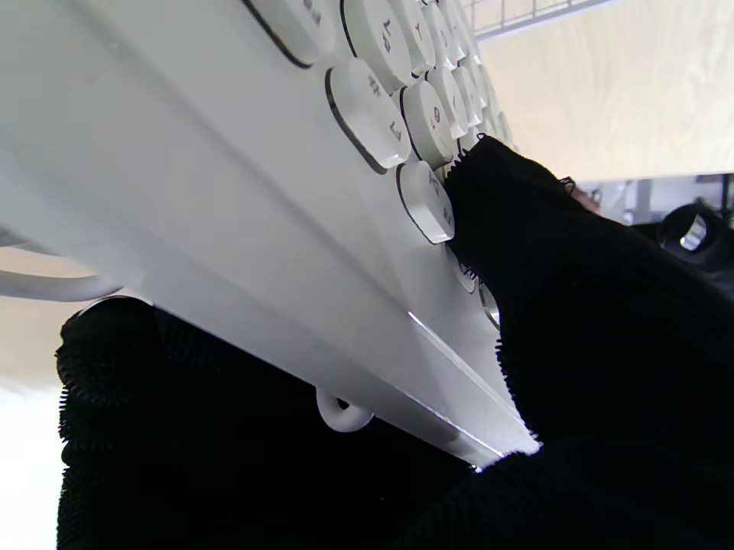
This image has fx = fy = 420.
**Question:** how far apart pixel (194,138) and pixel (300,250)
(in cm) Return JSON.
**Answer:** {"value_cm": 2.2}

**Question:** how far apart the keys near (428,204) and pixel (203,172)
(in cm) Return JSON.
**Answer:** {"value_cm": 5.1}

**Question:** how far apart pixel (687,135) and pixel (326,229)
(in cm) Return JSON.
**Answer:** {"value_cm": 76.2}

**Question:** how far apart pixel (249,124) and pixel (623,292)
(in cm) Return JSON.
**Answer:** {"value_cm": 6.2}

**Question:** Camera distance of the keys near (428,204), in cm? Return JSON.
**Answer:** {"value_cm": 9.2}

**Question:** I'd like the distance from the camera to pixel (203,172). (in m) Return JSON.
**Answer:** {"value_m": 0.055}

